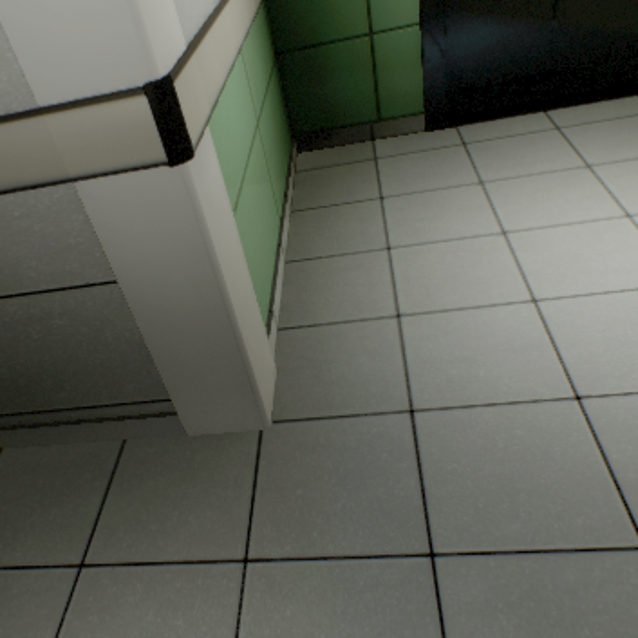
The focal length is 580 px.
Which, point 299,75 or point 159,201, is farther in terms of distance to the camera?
point 299,75

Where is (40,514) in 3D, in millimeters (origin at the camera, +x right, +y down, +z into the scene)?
(-913, 638, 1799)

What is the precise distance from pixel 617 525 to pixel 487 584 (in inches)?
14.7

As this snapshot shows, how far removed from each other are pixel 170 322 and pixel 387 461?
776 mm

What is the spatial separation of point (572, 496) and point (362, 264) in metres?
1.34

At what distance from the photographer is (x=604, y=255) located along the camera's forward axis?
2410mm

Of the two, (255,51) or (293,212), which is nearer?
(255,51)

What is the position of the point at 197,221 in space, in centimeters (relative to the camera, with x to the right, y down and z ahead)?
(-31, -25, 145)

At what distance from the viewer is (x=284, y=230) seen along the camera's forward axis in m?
2.84

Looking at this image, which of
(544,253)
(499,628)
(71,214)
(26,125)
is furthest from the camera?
(544,253)

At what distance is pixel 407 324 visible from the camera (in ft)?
7.43

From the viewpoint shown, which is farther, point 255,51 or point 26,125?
point 255,51

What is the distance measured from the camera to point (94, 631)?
1476mm

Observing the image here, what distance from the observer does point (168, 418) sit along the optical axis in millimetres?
1929

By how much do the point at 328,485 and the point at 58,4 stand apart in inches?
55.2

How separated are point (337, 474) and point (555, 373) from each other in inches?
31.3

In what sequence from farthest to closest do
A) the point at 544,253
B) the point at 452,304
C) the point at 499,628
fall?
1. the point at 544,253
2. the point at 452,304
3. the point at 499,628

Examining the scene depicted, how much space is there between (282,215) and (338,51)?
117 centimetres

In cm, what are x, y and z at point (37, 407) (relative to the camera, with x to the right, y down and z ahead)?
(-99, 31, 194)

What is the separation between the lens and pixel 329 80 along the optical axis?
349 cm

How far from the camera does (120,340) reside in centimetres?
174

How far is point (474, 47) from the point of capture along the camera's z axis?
11.5 ft

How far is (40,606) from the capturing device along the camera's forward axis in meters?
1.55
